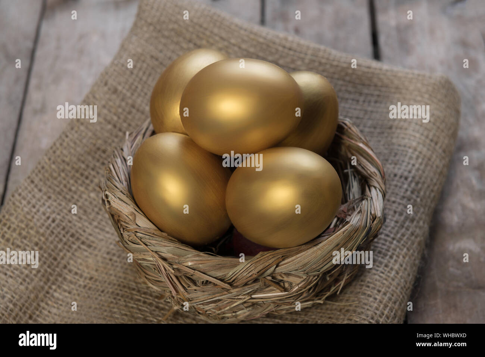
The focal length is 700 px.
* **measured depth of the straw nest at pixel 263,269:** 0.317 metres.
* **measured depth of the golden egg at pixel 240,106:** 0.315 metres.
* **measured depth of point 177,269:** 0.324 metres.
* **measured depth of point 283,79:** 0.323 metres.
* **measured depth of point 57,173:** 0.410 metres.
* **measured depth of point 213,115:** 0.317 metres.
